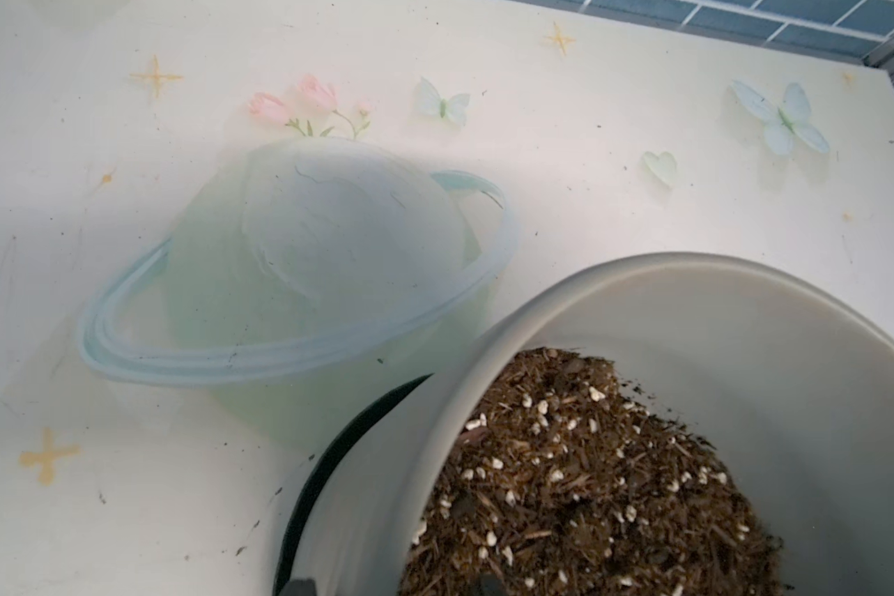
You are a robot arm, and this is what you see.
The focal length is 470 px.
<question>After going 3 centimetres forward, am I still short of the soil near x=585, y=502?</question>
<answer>Yes</answer>
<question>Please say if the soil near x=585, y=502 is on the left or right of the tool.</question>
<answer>From what I can see, right.</answer>
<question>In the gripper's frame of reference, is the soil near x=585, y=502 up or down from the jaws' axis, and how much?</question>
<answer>Move the gripper 3.7 centimetres down.</answer>
